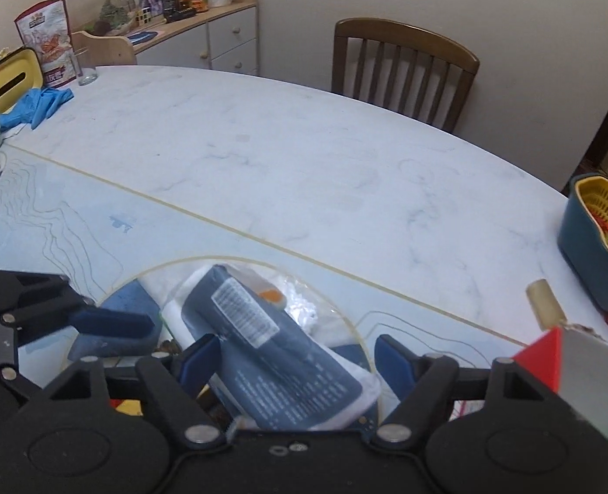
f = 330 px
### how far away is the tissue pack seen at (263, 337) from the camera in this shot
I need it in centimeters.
About 14.3 cm from the camera.

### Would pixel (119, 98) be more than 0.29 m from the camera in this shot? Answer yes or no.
yes

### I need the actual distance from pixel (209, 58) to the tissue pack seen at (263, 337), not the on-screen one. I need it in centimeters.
Close to 98.3 cm.

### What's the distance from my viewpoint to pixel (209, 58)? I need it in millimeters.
The camera is 852 mm from pixel (209, 58).

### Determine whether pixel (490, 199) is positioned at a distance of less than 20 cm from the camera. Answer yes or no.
no

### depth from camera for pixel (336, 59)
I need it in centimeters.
Depth: 91.9 cm.

